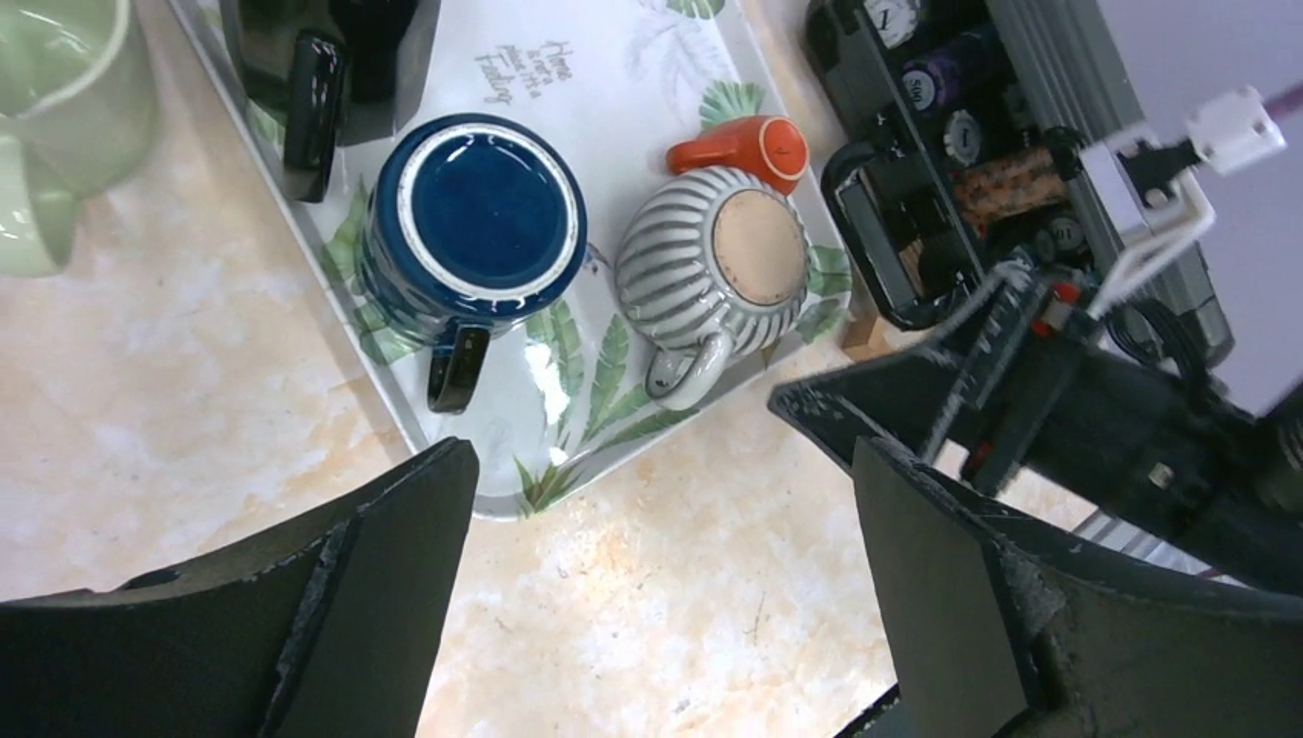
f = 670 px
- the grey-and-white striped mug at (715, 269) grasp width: 104 millimeters
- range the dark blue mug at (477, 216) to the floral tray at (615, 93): 175 millimeters
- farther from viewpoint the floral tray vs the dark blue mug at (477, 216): the floral tray
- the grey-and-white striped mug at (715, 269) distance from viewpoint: 319 millimeters
